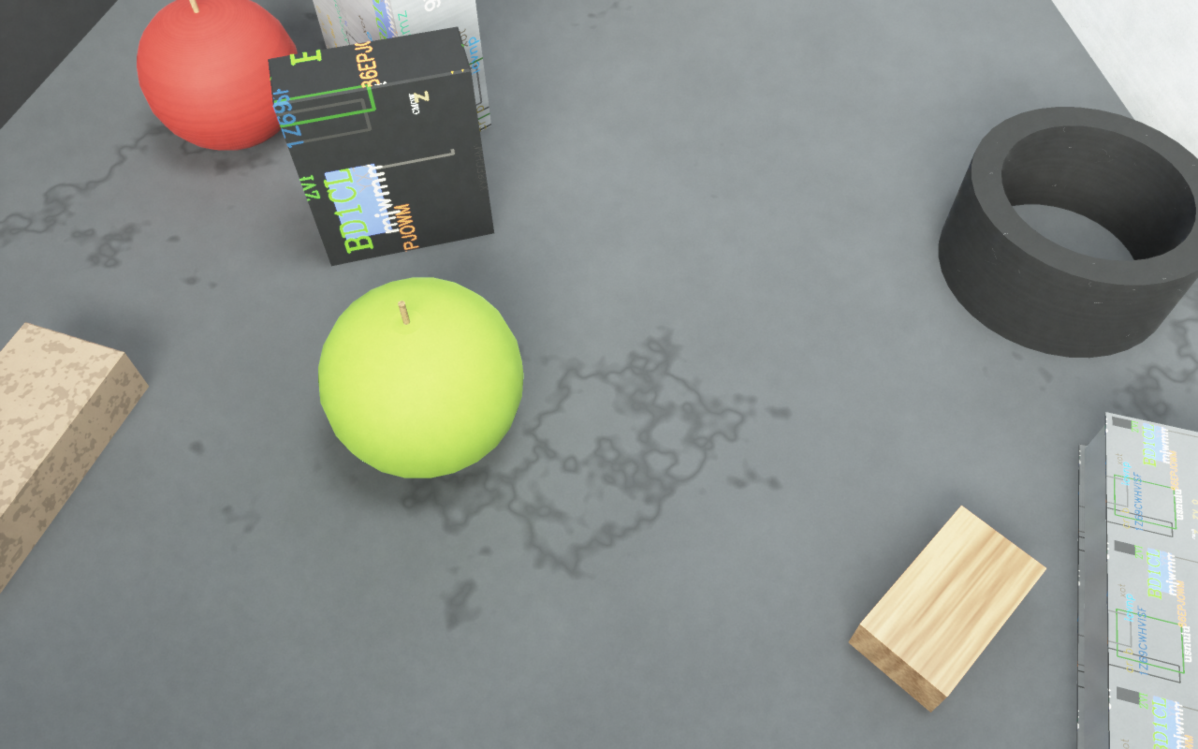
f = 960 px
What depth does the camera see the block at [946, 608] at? 32.4 cm
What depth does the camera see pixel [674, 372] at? 40.1 cm
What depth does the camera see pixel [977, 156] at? 40.3 cm
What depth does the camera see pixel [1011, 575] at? 33.0 cm
